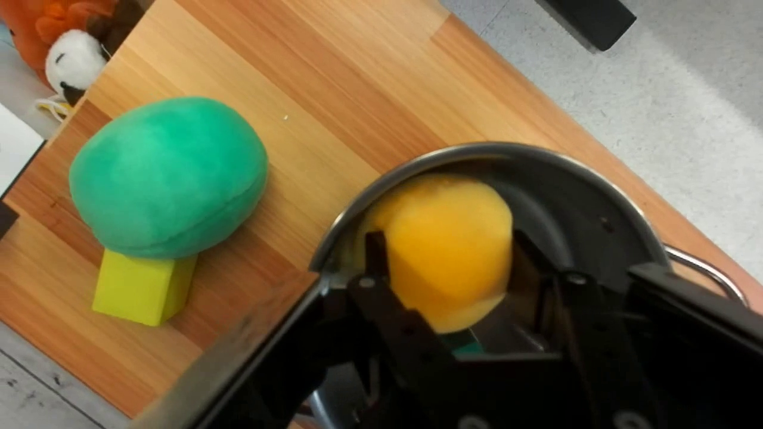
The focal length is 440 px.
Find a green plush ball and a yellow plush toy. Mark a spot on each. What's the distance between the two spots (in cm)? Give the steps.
Green plush ball: pixel (173, 179), depth ≈ 14.9 cm
Yellow plush toy: pixel (456, 263), depth ≈ 15.5 cm
Difference in the image plane ≈ 10.2 cm
Depth difference = 15.5 - 14.9 = 0.6 cm
Total distance = √(difference in the image plane² + depth difference²) = √(10.2² + 0.6²) = 10.2 cm
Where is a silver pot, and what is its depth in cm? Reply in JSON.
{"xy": [572, 196], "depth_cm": 18.6}
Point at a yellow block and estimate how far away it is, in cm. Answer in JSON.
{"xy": [134, 289], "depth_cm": 18.1}
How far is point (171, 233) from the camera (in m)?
0.15
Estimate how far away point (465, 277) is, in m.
0.16
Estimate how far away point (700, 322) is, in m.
0.11
